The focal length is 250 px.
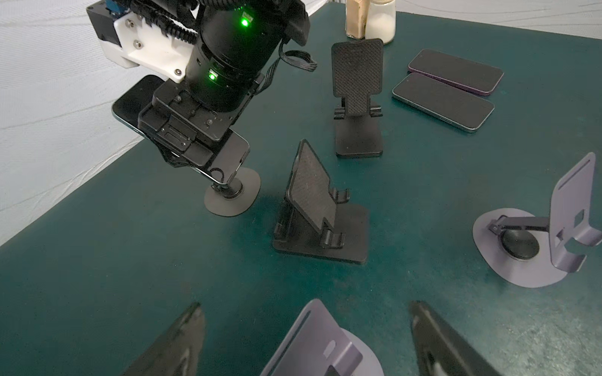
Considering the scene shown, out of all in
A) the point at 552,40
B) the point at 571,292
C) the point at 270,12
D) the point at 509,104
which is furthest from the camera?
the point at 552,40

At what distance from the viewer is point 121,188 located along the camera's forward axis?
0.425 metres

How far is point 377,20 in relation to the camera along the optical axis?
50.3 centimetres

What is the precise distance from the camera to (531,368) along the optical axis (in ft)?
0.725

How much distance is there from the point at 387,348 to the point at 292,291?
108 mm

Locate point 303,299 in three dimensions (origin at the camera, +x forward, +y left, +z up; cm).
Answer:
(28.4, -0.3, -11.3)

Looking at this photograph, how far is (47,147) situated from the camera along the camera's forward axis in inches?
15.77

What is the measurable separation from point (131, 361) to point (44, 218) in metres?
0.300

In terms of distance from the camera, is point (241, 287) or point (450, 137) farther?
point (450, 137)

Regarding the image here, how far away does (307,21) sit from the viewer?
0.180 metres

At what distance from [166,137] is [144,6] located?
10.2 cm

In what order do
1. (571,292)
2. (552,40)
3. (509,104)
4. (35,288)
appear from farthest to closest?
1. (552,40)
2. (509,104)
3. (35,288)
4. (571,292)

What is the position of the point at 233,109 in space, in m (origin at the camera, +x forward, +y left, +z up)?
(0.245, 0.066, 0.072)

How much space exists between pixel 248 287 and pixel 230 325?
0.040 m

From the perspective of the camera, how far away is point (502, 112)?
37.8cm

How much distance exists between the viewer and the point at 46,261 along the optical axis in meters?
0.370

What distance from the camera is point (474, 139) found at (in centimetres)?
36.0

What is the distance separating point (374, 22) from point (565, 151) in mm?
388

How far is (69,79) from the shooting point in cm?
38.1

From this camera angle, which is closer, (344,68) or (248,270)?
(248,270)

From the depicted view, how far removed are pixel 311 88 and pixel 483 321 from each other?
16.68 inches

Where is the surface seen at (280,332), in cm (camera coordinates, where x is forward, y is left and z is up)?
(27.0, 2.1, -13.9)

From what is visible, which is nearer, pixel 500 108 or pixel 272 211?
pixel 272 211
